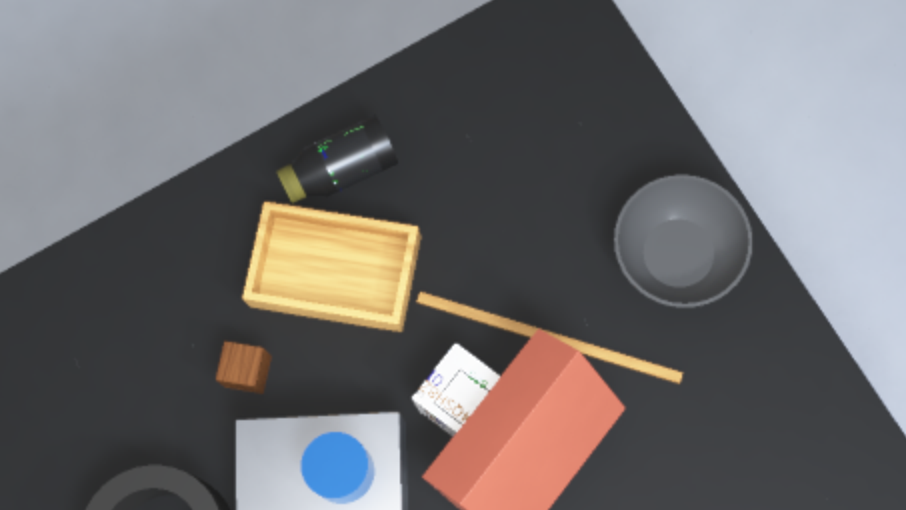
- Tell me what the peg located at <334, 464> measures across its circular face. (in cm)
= 5.1
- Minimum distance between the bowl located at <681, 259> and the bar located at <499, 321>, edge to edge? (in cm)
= 5.1
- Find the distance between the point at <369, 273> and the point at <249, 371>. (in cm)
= 13.1
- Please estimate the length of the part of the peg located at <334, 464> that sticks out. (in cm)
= 4.1
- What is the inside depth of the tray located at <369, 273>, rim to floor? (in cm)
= 2.2
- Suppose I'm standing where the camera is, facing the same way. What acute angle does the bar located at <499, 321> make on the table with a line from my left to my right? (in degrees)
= 19
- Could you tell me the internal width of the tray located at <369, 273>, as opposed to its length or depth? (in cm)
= 7.3
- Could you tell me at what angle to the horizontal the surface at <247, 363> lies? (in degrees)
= 1
